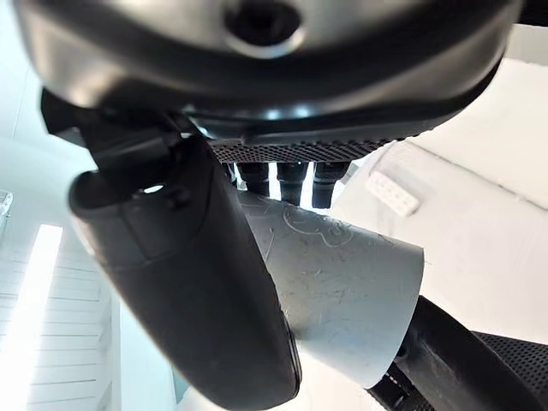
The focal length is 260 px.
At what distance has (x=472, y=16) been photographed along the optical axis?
0.043m

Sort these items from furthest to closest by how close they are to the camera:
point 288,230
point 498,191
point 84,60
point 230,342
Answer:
point 498,191
point 288,230
point 230,342
point 84,60

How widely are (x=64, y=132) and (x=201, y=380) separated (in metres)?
0.068

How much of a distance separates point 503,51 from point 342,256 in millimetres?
68

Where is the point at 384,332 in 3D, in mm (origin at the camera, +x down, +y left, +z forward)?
(40, -37, 88)

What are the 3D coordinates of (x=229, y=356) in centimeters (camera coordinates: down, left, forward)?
(3.8, 1.2, 7.0)

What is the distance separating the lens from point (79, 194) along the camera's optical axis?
50 millimetres

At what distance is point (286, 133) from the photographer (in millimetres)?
60

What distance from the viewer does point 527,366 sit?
0.104 metres

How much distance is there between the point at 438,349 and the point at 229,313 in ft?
0.234

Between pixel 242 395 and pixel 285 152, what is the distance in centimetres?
7.6

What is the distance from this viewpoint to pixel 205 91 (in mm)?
51

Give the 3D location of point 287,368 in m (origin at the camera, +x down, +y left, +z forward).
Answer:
(0.048, -0.004, 0.081)

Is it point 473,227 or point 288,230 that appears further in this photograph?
point 473,227

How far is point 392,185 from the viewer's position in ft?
2.539

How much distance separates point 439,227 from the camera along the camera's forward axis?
66.9cm

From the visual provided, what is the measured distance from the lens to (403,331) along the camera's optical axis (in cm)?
8.7

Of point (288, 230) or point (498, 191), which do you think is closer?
point (288, 230)

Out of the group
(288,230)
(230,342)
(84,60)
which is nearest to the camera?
(84,60)

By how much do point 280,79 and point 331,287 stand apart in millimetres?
69

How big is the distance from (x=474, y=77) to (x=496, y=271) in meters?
0.694

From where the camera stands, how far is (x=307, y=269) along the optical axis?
0.094m
